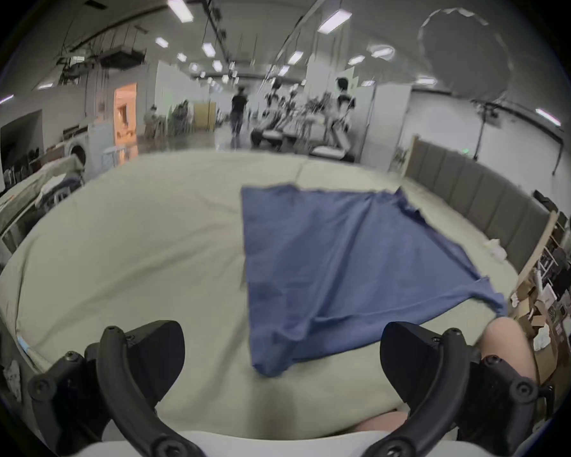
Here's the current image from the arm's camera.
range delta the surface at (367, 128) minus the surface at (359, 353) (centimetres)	291.5
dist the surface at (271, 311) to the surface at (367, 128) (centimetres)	394.6
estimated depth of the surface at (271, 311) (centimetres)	19.0
